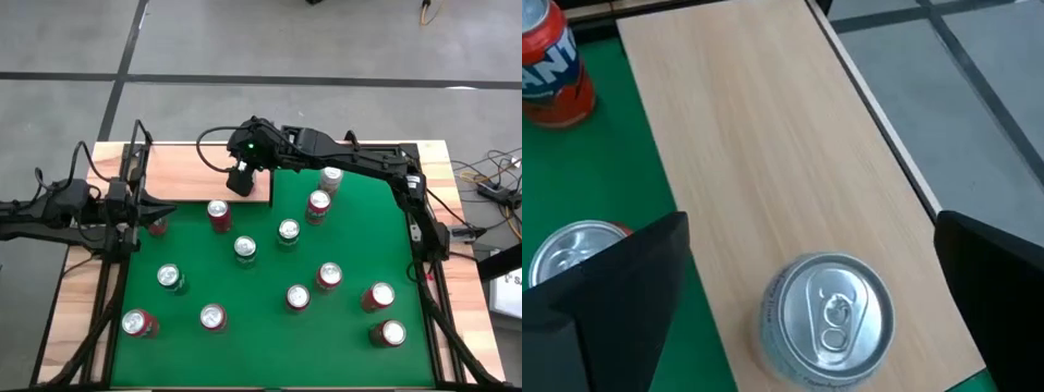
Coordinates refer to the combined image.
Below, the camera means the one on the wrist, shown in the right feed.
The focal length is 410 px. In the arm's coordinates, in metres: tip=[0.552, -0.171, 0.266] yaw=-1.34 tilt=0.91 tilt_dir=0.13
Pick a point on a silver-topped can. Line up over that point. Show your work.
Silver-topped can: pixel (826, 315)
Where the gripper would land: (783, 303)
Error right in the picture ≈ 0.019 m
Error up in the picture ≈ -0.006 m
Picture right, in the arm's axes = (cos(yaw), sin(yaw)) = (cos(-1.34), sin(-1.34)) = (0.229, -0.973)
Picture up, in the arm's axes = (-sin(yaw), cos(yaw)) = (0.973, 0.229)
Move = error right × picture right + error up × picture up = 0.019 × (0.229, -0.973) + (-0.006) × (0.973, 0.229) = (-0.001, -0.020) m
Target = tip + move = (0.552, -0.171) + (-0.001, -0.020) = (0.551, -0.191) m
Distance to move = √((-0.001)² + (-0.020)²) = 0.02002 m
Lined up already (within 0.02 m)? 0.02002 ≥ 0.02, so no
